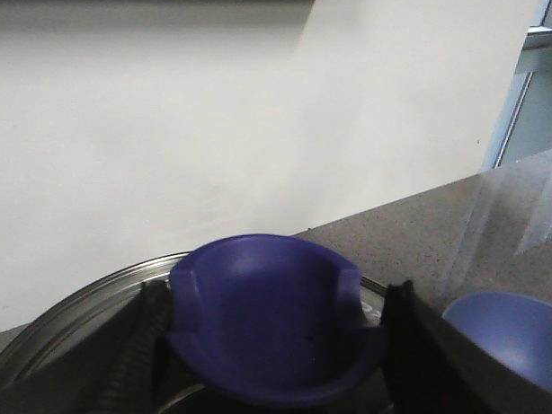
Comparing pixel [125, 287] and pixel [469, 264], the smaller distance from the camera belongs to pixel [125, 287].
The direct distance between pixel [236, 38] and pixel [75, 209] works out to 201 mm.
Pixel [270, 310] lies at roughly 136 mm from the camera.
